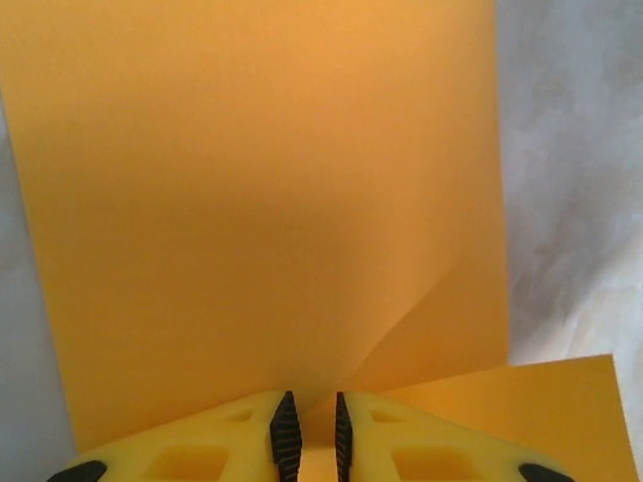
The paper near [253, 157] appears at a camera distance of 8.2 centimeters.
Out of the surface at [124, 15] and the surface at [518, 359], the one further from the camera is the surface at [518, 359].
From the lens, the surface at [501, 108] is about 11.5 centimeters away.
The z-distance from the camera to the surface at [76, 394] is 7.2 centimeters.
Straight-line distance, the surface at [518, 359] to the surface at [162, 35]: 11.6 centimeters.
The estimated depth of the surface at [162, 35] from the camera is 7.2 centimeters.
Looking through the camera, the surface at [263, 41] is about 8.1 centimeters away.
